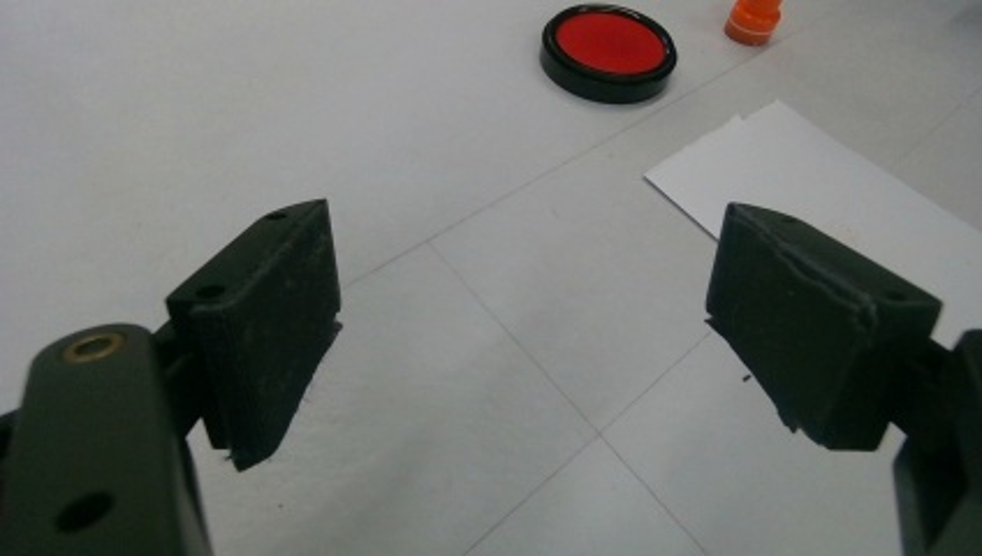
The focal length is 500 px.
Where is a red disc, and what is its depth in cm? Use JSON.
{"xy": [605, 40], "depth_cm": 25.6}
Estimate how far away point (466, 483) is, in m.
0.14
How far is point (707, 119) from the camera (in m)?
0.25
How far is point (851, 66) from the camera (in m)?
0.28
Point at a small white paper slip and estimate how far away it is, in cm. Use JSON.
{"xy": [765, 163], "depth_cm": 23.1}
